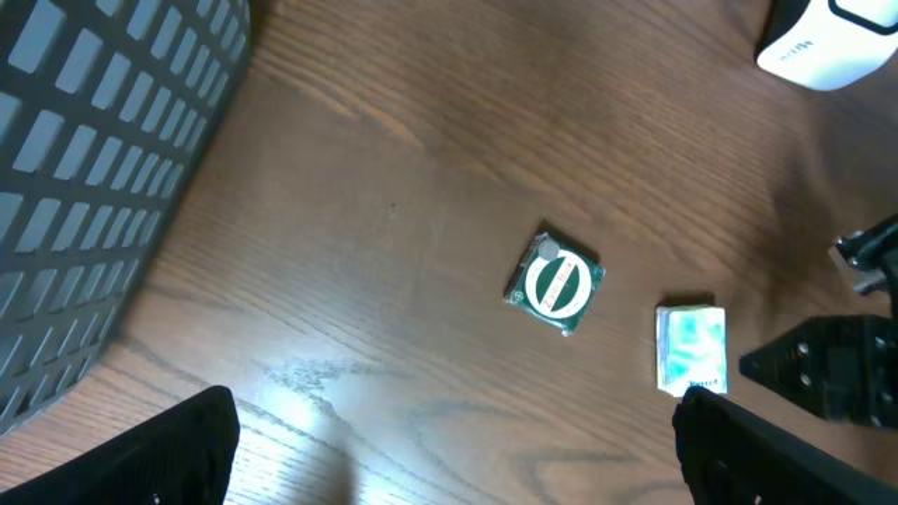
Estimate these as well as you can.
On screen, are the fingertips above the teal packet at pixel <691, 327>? No.
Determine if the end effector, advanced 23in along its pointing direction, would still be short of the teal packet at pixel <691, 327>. no
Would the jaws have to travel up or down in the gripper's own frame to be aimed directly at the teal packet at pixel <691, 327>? It's down in the gripper's frame.
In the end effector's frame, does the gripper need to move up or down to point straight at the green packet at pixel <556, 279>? You'd move down.
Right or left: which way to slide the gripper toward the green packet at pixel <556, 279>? Right, no doubt.
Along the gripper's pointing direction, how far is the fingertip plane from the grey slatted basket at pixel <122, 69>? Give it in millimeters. Roughly 155mm.
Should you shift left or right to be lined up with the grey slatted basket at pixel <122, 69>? Confirmed: left.
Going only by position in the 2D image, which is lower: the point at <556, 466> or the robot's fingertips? In the 2D image, the point at <556, 466> appears lower than the robot's fingertips.
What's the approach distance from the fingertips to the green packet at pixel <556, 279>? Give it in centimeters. Close to 25.9cm.
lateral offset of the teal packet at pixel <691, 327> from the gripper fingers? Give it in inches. Approximately 8.2in to the right.
